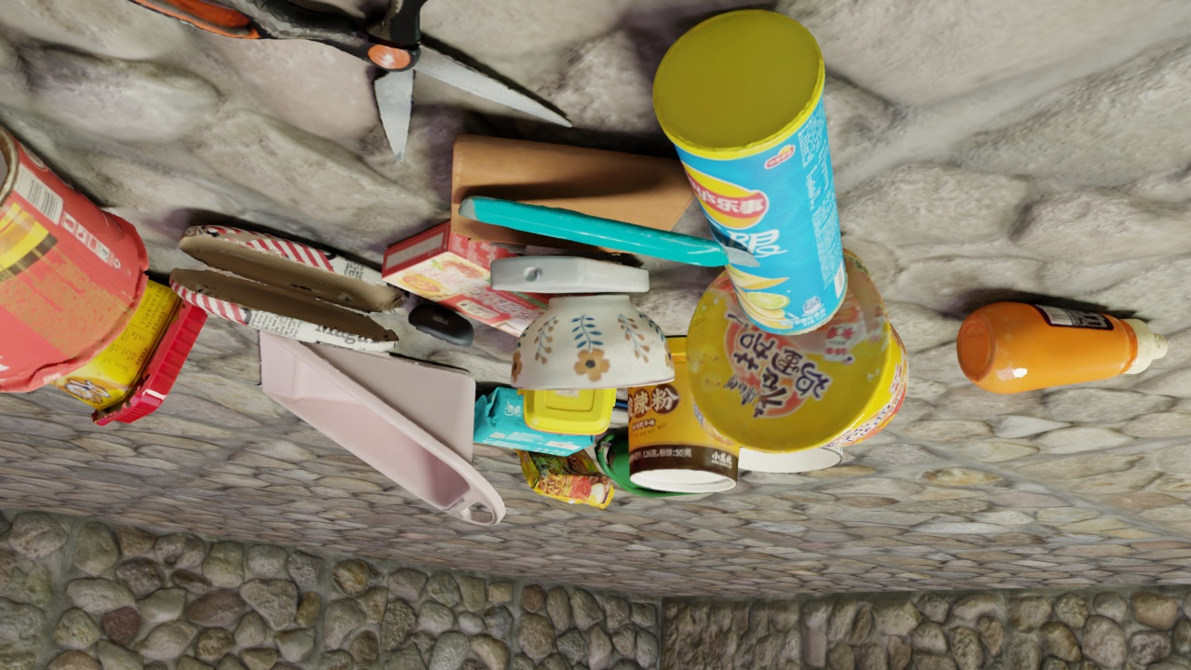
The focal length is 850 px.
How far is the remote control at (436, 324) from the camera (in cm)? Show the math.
Edges: (409, 312), (473, 338)
Actual span across the line of sight ≈ 5.4 cm
Span in the image = √((473 − 409)² + (338 − 312)²) = 69 px
Depth = focal length × actual span ÷ span in the image = 850 × 5.4 ÷ 69 = 66.5 cm
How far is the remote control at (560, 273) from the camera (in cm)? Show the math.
Edges: (490, 275), (649, 275)
Actual span across the line of sight ≈ 10.1 cm
Span in the image = 649 − 490 = 159 px
Depth = focal length × actual span ÷ span in the image = 850 × 10.1 ÷ 159 = 54.0 cm
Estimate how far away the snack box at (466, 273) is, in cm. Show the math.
Edges: (389, 247), (543, 312)
Actual span across the line of sight ≈ 12.2 cm
Span in the image = √((543 − 389)² + (312 − 247)²) = 167 px
Depth = focal length × actual span ÷ span in the image = 850 × 12.2 ÷ 167 = 62.1 cm
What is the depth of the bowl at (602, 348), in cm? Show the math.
Edges: (512, 355), (669, 350)
Actual span across the line of sight ≈ 10.8 cm
Span in the image = √((669 − 512)² + (355 − 350)²) = 157 px
Depth = focal length × actual span ÷ span in the image = 850 × 10.8 ÷ 157 = 58.5 cm
